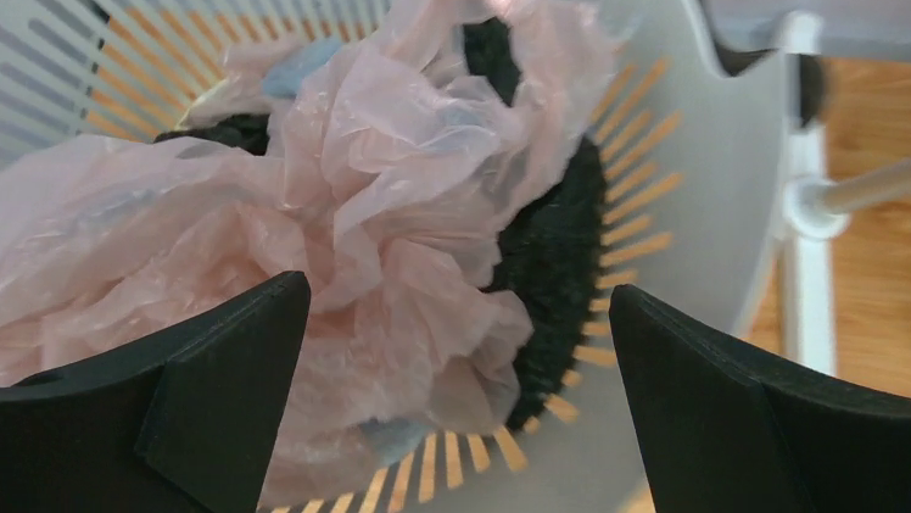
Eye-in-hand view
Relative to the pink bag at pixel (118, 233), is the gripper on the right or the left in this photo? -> right
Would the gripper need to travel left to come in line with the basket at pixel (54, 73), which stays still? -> Yes
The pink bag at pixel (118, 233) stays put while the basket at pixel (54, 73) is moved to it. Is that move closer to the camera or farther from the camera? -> closer
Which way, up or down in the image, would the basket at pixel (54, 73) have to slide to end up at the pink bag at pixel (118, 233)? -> down
